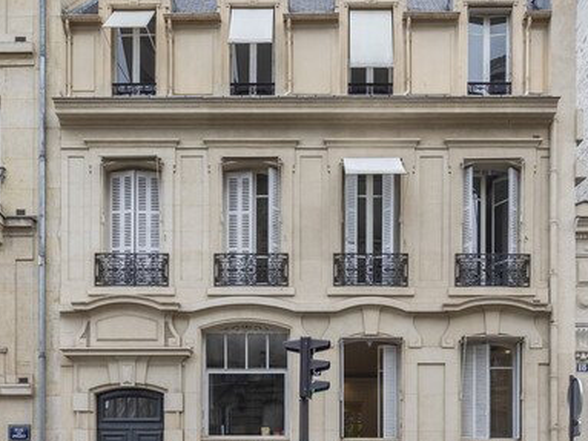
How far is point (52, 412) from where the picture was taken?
58.0 feet

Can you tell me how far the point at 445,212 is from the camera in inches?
700

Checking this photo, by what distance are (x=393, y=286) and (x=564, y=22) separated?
5.64 meters

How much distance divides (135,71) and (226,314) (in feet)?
15.9

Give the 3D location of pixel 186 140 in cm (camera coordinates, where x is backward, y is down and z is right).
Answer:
(-1791, -143, -193)

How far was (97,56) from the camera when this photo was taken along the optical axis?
59.7 feet

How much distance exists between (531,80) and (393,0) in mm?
2879

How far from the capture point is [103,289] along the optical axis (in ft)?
58.3

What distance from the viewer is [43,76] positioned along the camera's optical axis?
1813cm

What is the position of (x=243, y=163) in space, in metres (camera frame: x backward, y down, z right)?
(-18.01, -1.03, -0.91)

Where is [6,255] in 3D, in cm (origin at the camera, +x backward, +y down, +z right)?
(-1797, 63, -515)

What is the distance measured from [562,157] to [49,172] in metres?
9.20

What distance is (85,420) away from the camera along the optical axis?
17.6m

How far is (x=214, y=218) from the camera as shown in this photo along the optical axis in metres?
17.9

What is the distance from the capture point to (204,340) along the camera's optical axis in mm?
17819

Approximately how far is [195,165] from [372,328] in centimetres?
428

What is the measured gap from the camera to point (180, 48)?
18250 mm

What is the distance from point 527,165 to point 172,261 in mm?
6566
